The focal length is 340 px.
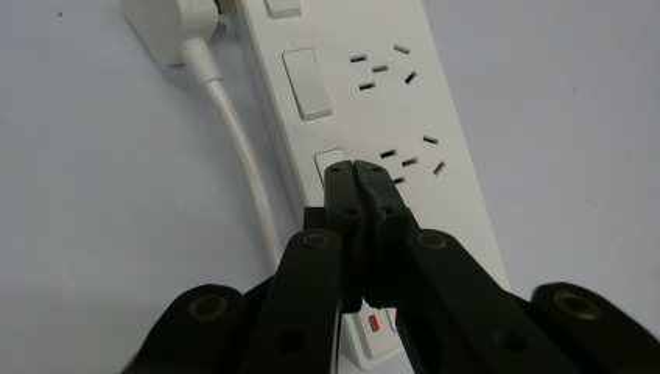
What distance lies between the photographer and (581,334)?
53 millimetres

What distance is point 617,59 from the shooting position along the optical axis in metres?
0.23

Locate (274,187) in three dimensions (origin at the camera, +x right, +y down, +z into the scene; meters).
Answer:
(-0.026, 0.000, 0.156)

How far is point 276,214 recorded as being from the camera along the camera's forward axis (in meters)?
0.15

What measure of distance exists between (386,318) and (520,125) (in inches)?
5.63

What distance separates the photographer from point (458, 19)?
0.19 metres

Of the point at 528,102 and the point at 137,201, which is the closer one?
the point at 137,201

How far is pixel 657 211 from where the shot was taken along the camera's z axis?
0.757 ft

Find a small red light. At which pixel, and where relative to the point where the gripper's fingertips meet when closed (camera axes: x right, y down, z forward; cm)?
[374, 321], offset (0.8, 4.7, 2.3)

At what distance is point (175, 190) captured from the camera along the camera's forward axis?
0.14 meters

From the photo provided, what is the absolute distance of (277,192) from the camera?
15.6cm

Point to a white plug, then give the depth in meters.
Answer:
(172, 27), 0.124 meters

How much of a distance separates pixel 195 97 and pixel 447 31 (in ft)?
0.47

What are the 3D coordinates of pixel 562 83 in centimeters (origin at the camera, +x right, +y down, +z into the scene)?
(14.9, -6.7, 21.5)

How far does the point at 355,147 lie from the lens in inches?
5.64

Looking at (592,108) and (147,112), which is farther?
(592,108)

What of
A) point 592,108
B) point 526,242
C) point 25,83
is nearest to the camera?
point 25,83

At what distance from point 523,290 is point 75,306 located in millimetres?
219

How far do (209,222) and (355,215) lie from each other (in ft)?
0.29
